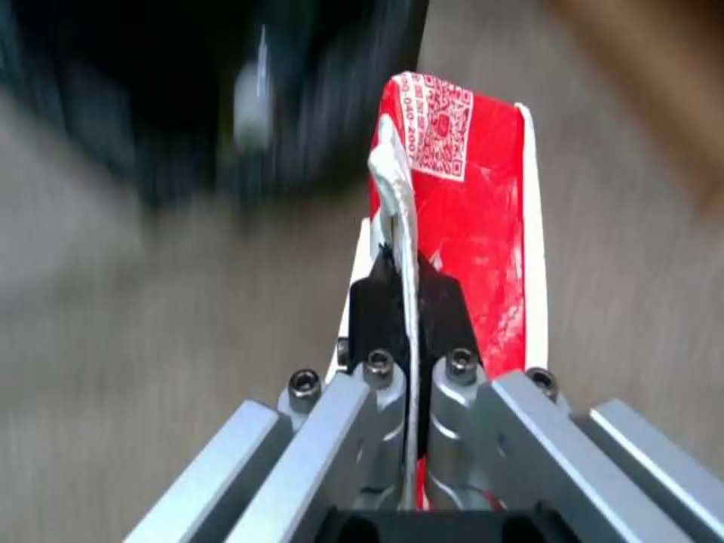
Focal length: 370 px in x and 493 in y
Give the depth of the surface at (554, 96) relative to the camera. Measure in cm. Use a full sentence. From where the picture was taken, the surface at (554, 96) is about 54.7 cm away.
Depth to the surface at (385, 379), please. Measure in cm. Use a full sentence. The surface at (385, 379) has a depth from the camera of 9.5 cm.
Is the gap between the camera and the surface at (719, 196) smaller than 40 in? Yes.
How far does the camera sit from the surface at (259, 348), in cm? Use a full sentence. The surface at (259, 348) appears at a camera distance of 36.9 cm.
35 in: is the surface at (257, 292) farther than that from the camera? No.
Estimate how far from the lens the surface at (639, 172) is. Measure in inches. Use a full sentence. The camera sees the surface at (639, 172) at a depth of 19.2 in.
